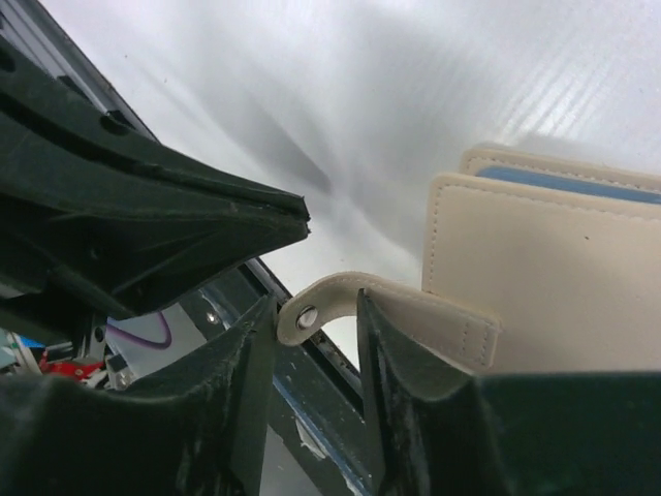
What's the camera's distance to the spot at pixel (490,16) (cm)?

11.9 cm.

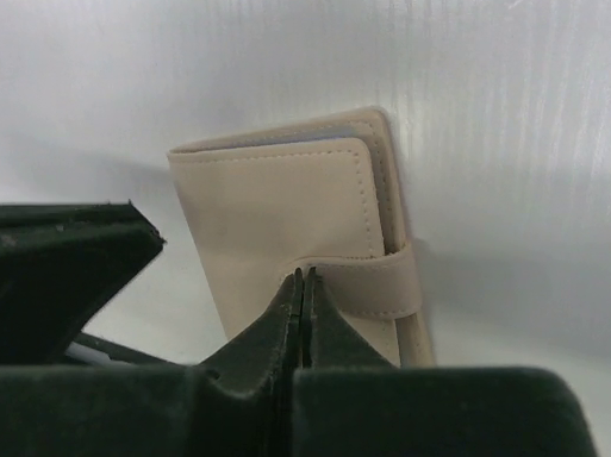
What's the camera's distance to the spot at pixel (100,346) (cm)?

25.6 cm.

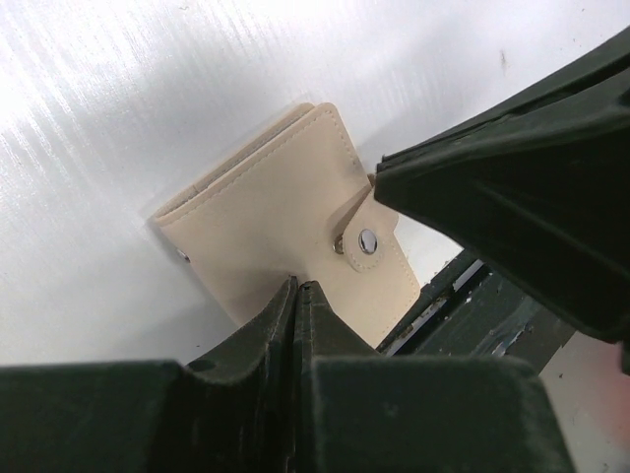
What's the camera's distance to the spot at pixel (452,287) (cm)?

23.8 cm.

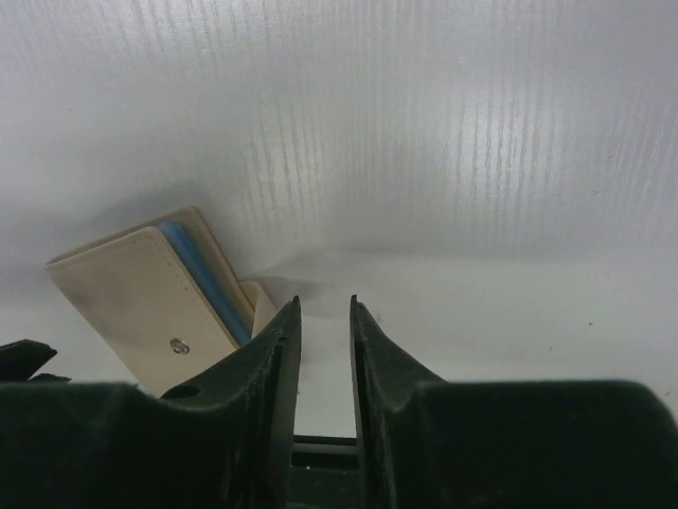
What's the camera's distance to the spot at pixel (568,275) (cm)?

17.1 cm.

